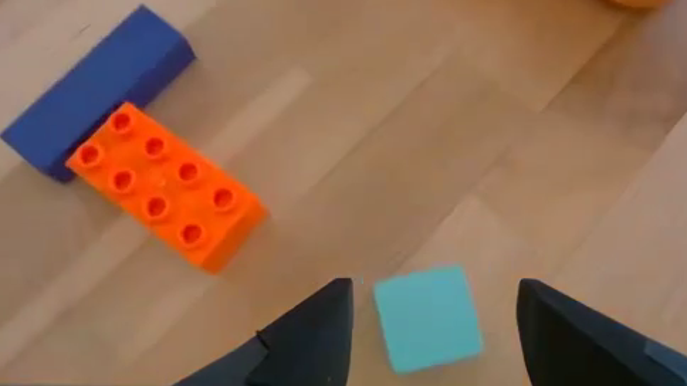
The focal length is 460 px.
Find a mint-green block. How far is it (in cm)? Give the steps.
Position in the image: (427, 318)
Edges: (381, 329), (476, 306)
Apparent size = √((476 − 381)² + (329 − 306)²) = 98 px
Real size ≈ 3.2 cm
Distance from the camera = focal length × real size ÷ apparent size = 460 × 3.2 ÷ 98 = 15.0 cm
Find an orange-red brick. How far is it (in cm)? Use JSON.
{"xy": [168, 186], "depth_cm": 16.7}
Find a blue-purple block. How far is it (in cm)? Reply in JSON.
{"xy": [94, 92], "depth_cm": 17.6}
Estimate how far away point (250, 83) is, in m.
0.20
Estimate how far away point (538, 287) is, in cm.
9.9
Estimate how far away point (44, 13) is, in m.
0.20
